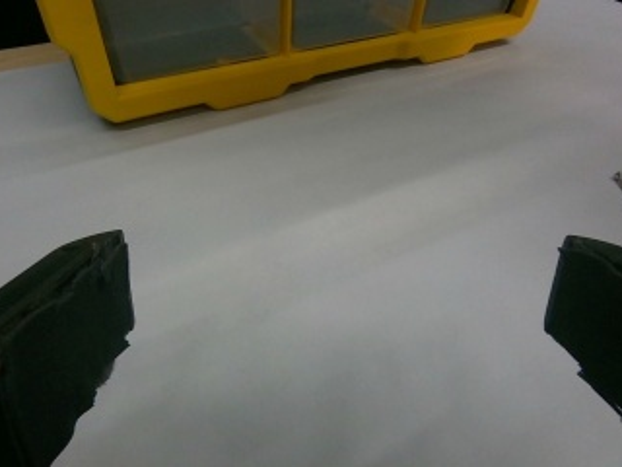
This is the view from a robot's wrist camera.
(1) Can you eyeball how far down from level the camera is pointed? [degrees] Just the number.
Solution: 46
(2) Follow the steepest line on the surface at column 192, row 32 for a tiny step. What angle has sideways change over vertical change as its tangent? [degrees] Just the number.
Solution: 1
